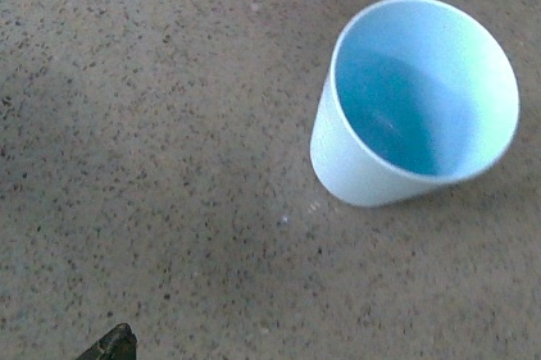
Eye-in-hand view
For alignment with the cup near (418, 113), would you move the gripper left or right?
Right
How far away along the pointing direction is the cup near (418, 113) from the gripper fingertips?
Approximately 166 mm
